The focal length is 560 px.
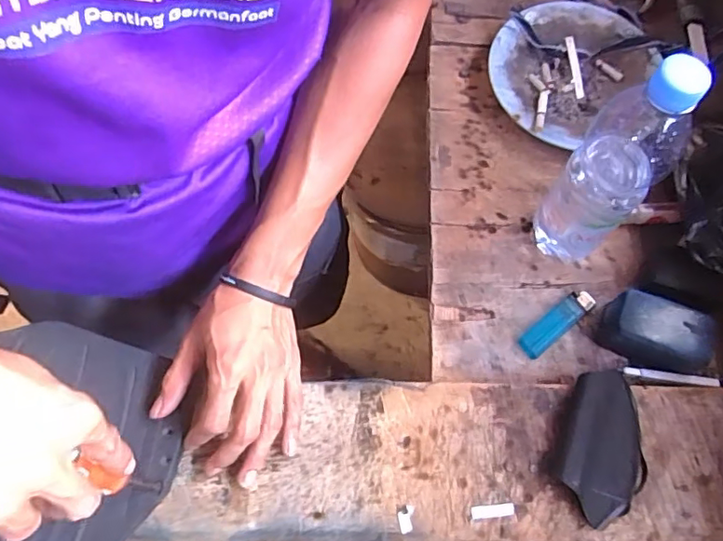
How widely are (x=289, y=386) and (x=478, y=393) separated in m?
0.157

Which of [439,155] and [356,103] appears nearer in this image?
[356,103]

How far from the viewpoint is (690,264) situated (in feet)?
1.577

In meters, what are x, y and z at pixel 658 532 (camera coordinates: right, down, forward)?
(0.230, 0.202, 0.423)

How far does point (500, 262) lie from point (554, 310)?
0.221 ft

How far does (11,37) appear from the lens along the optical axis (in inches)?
9.33

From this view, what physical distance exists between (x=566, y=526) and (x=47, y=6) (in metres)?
0.464

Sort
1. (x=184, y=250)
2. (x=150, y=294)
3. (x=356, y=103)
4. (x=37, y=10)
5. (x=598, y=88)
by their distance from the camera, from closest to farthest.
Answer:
(x=37, y=10) → (x=356, y=103) → (x=184, y=250) → (x=150, y=294) → (x=598, y=88)

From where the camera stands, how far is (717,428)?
1.467ft

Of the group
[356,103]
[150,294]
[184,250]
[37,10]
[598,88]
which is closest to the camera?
[37,10]

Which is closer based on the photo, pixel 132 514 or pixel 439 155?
pixel 132 514

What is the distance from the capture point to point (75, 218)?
1.323 ft

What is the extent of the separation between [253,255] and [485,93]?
0.319 meters

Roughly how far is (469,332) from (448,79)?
28.7 cm

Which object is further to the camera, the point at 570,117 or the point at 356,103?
the point at 570,117

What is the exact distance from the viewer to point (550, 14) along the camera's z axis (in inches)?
23.74

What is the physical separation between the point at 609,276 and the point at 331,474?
0.315m

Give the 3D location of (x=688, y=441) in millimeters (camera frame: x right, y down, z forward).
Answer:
(272, 142, 447)

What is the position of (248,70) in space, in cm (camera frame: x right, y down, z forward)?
(-6.6, -11.8, 33.0)

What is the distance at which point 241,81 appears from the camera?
0.334m

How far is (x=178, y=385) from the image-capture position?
1.487 ft

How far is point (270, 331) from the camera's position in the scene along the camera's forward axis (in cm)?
45.2

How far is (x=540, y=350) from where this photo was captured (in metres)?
0.491
